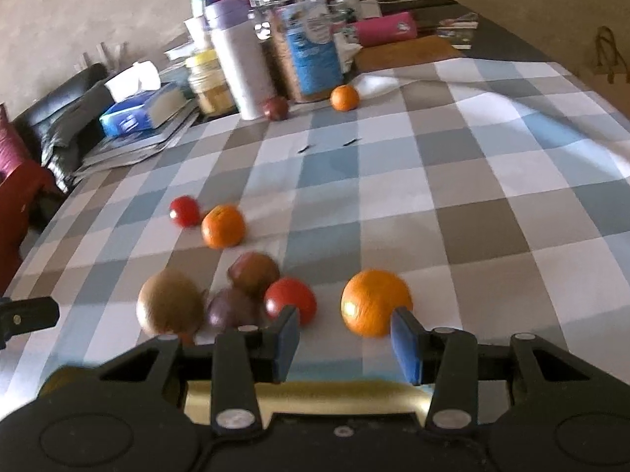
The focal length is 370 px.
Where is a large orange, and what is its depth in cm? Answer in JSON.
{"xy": [376, 302], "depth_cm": 21.2}
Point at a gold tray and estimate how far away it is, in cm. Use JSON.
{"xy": [327, 394], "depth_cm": 17.7}
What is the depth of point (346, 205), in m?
0.34
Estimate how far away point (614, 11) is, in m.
1.26
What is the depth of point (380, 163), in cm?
37.8
